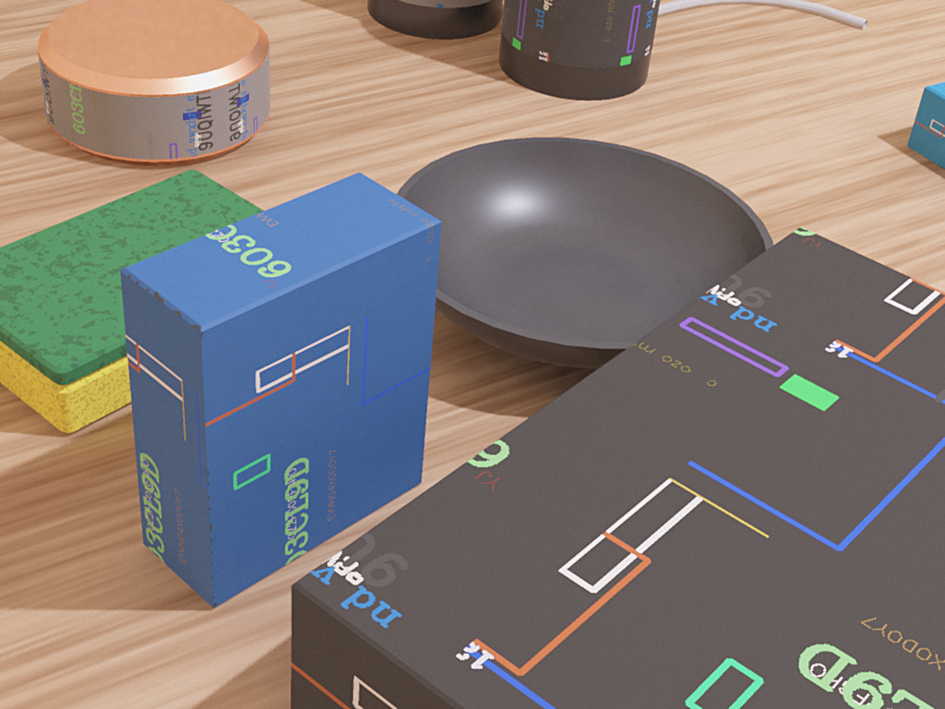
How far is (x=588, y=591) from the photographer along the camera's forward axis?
11.59 inches

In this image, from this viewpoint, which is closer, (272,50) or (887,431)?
(887,431)

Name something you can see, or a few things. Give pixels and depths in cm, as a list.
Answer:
- bowl [577,243]: 49.7 cm

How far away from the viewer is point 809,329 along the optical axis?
0.38m

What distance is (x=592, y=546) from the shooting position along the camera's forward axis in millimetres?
305

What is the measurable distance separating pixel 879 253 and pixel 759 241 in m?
0.07

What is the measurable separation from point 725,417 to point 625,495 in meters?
0.04

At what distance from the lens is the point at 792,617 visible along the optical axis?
293 mm

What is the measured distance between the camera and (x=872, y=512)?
0.32 meters

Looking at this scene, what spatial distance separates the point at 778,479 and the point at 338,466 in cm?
11.1

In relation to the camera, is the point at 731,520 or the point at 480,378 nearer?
the point at 731,520

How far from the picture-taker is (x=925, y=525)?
0.32 meters

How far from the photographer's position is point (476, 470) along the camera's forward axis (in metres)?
0.32

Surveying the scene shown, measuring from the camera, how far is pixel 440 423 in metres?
0.42

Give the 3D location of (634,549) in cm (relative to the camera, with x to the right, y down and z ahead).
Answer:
(3.5, 4.2, 30.5)

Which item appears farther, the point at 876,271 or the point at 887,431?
the point at 876,271

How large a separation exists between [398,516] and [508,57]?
0.34 m

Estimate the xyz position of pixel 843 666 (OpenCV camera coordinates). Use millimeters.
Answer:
(74, 62, 283)
